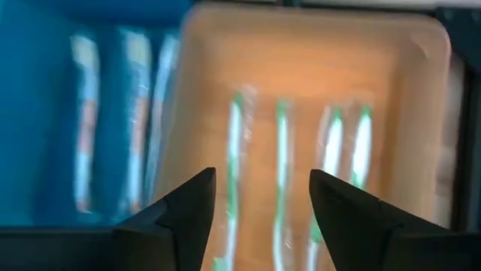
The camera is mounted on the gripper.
**sideways move needed to align with the plastic-wrapped white toothbrush at (169, 50) in cm?**
8.4 cm left.

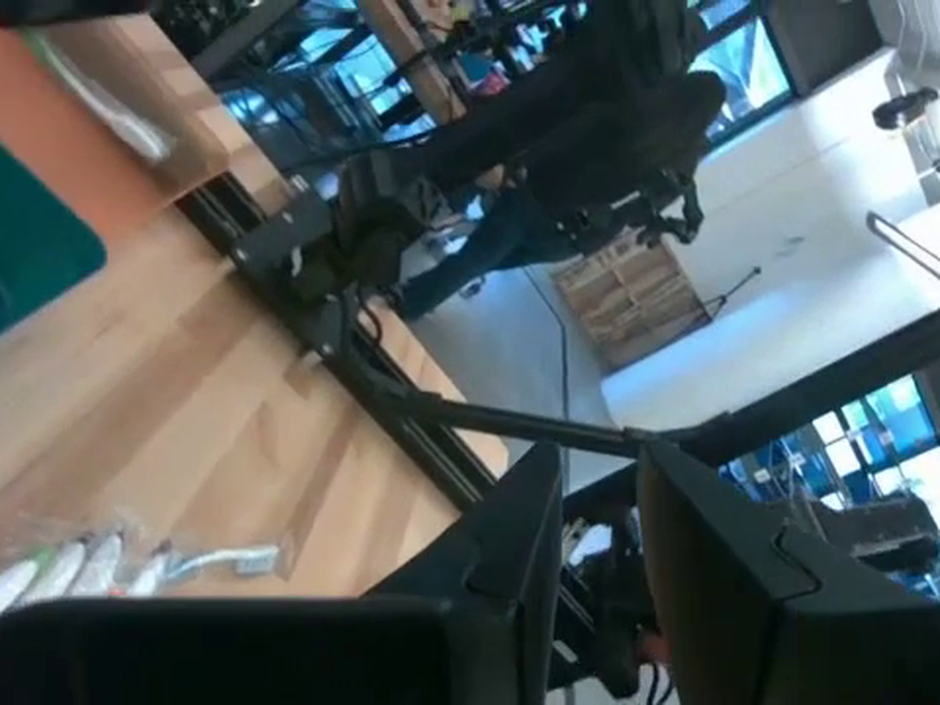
**sideways move needed to align with the toothbrush at (96, 578) in cm?**
24.0 cm left.

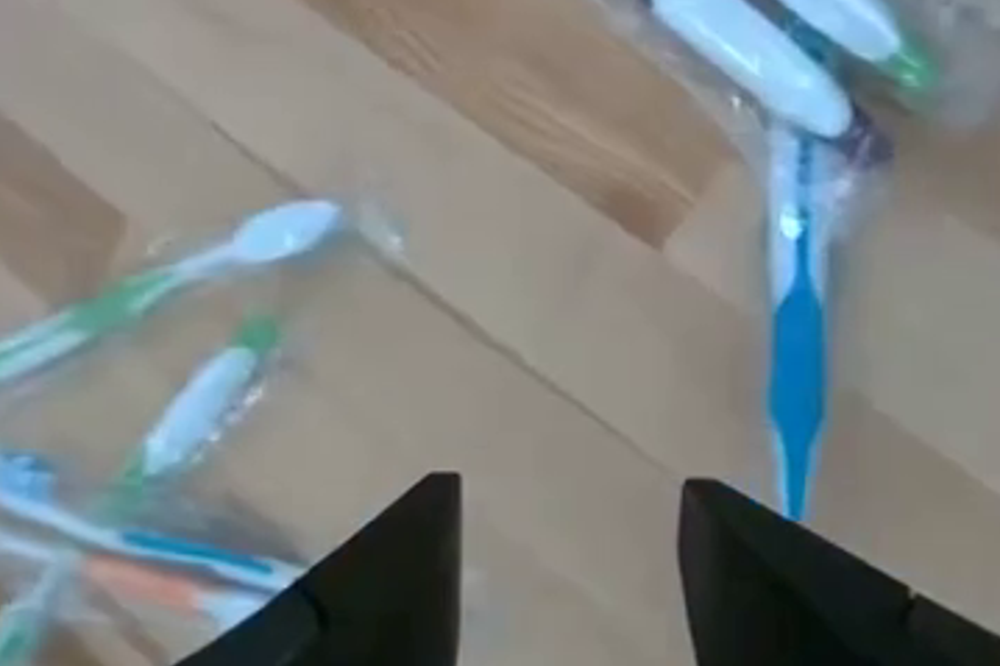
**sideways move needed to align with the toothbrush at (293, 227) in cm?**
6.6 cm left.

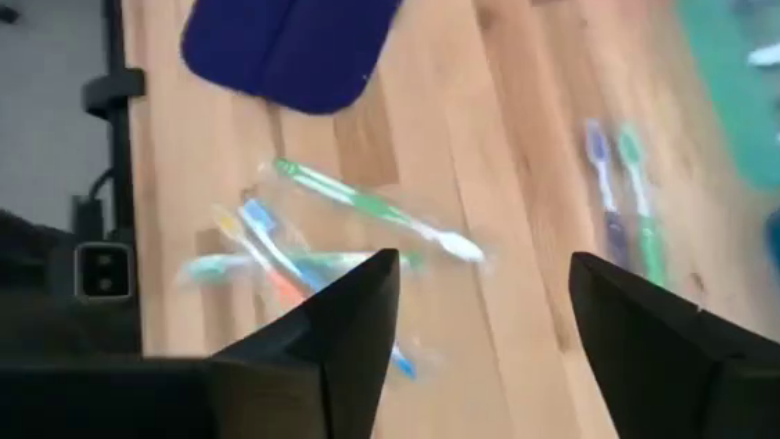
**sideways move needed to align with the toothbrush at (302, 175) in cm?**
12.4 cm left.

